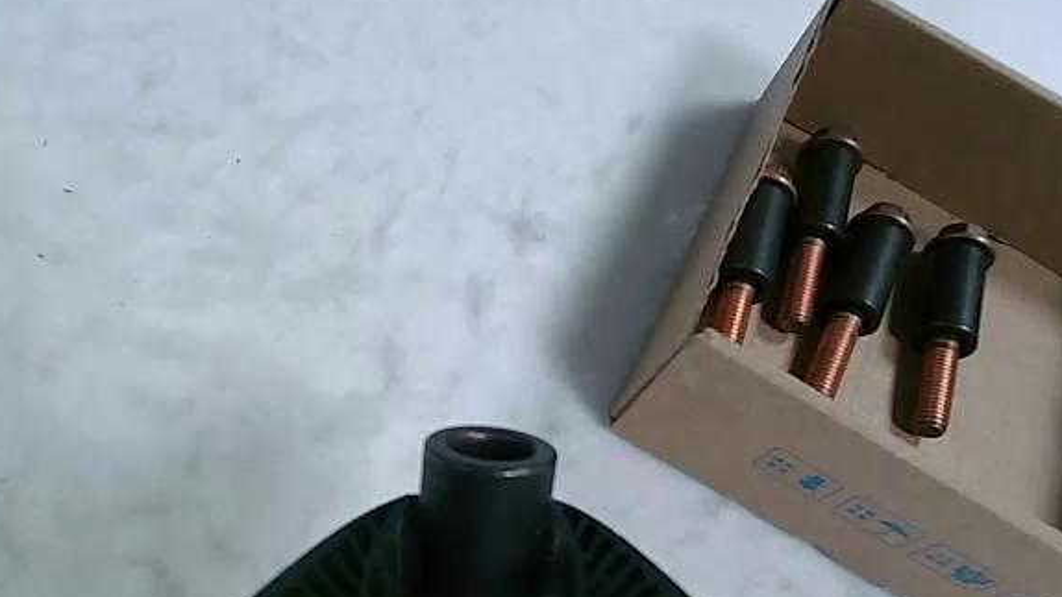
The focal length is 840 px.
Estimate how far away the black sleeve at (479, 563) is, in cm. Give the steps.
Actual size ≈ 2.5 cm
Endpoints: (404, 563), (572, 563)
Apparent size = 572 − 404 = 168 px
Depth = focal length × actual size ÷ apparent size = 840 × 2.5 ÷ 168 = 12.5 cm
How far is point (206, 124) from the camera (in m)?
0.247
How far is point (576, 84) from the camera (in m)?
0.281
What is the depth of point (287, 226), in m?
0.237
